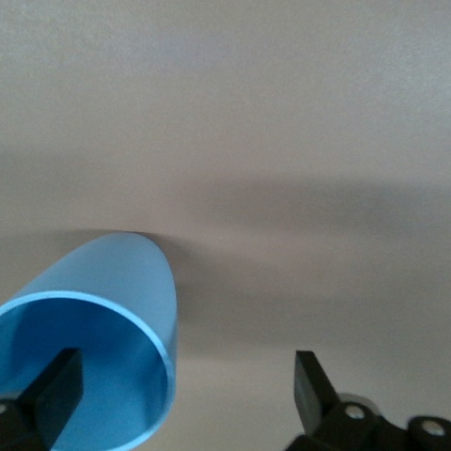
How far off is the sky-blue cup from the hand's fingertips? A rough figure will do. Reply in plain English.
Estimated at 2 in.
